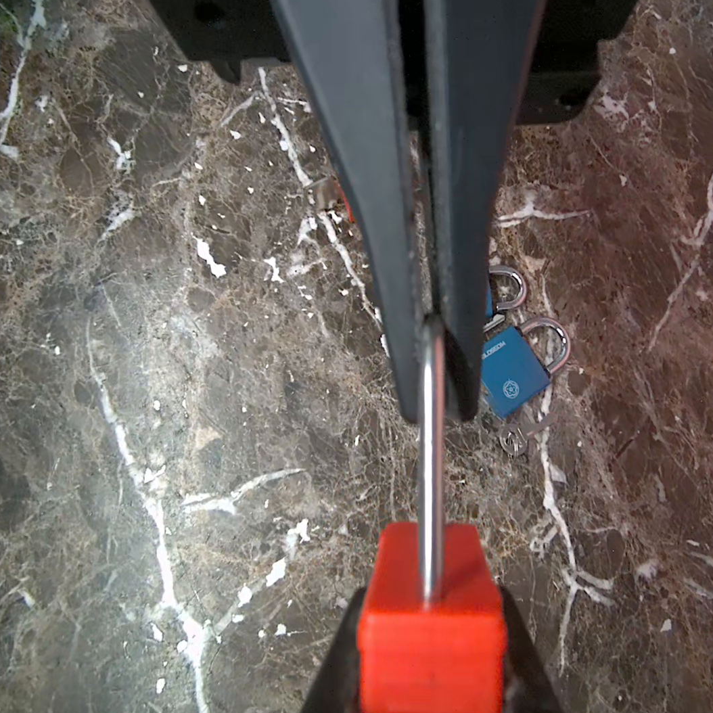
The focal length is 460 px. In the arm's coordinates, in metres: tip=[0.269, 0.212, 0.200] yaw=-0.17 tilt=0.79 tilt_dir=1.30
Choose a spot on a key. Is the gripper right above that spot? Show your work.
Key: pixel (516, 440)
Going straight down, the gripper lands at: (420, 611)
Gap right in the picture ~ 0.081 m
Gap up in the picture ~ 0.059 m
Picture right, in the arm's axes = (cos(yaw), sin(yaw)) = (cos(-0.17), sin(-0.17)) = (0.986, -0.169)
Picture up, in the arm's axes = (-sin(yaw), cos(yaw)) = (0.169, 0.986)
Move = gap right * picture right + gap up * picture up = 0.081 * (0.986, -0.169) + 0.059 * (0.169, 0.986) = (0.090, 0.044) m
Goal = tip + move = (0.269, 0.212) + (0.090, 0.044) = (0.359, 0.256) m
Distance to move = sqrt(0.090**2 + 0.044**2) = 0.100 m
Lined up (within 0.02 m)? 0.100 >= 0.02, so no
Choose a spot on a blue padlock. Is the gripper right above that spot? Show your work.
Blue padlock: pixel (513, 370)
Going straight down, the gripper lands at: (420, 611)
Gap right in the picture ~ 0.077 m
Gap up in the picture ~ 0.097 m
Picture right, in the arm's axes = (cos(yaw), sin(yaw)) = (cos(-0.17), sin(-0.17)) = (0.986, -0.169)
Picture up, in the arm's axes = (-sin(yaw), cos(yaw)) = (0.169, 0.986)
Move = gap right * picture right + gap up * picture up = 0.077 * (0.986, -0.169) + 0.097 * (0.169, 0.986) = (0.092, 0.083) m
Goal = tip + move = (0.269, 0.212) + (0.092, 0.083) = (0.361, 0.295) m
Distance to move = sqrt(0.092**2 + 0.083**2) = 0.124 m
Lined up (within 0.02 m)? 0.124 >= 0.02, so no
